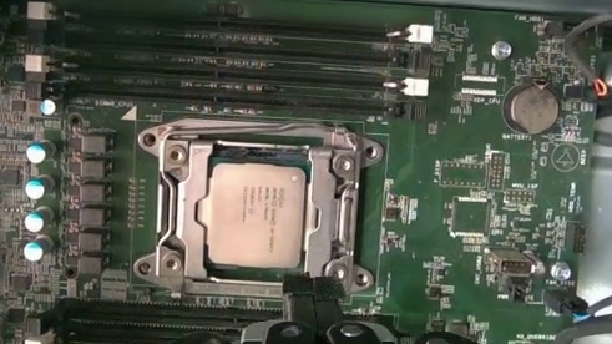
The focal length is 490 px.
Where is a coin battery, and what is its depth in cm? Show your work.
Location: (531, 106)
Edges: (502, 106), (560, 106)
Span in the image = 560 - 502 = 58 px
Actual span ≈ 2.4 cm
Distance = focal length · actual span / span in the image = 490 · 2.4 / 58 = 20.3 cm
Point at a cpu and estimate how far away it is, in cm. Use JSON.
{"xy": [254, 207], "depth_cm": 20.7}
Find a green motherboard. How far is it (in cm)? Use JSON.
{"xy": [470, 191], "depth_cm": 21.7}
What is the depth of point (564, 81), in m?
0.214
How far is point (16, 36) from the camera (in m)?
0.209
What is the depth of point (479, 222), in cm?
21.8
